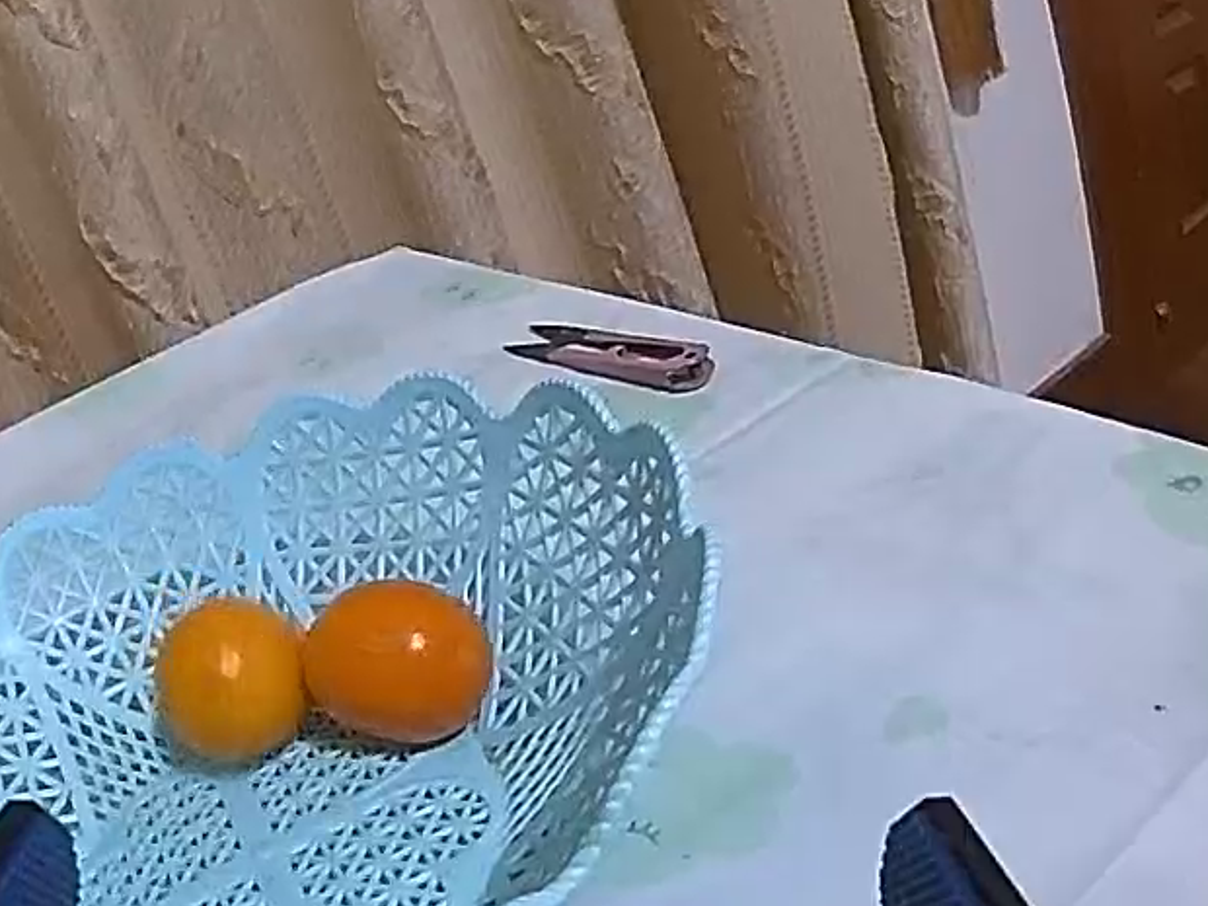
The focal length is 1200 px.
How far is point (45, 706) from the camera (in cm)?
29.1
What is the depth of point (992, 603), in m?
0.235
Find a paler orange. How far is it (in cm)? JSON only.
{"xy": [228, 677], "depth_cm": 25.7}
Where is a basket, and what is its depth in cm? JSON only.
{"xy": [599, 472], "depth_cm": 25.0}
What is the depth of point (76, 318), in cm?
76.1
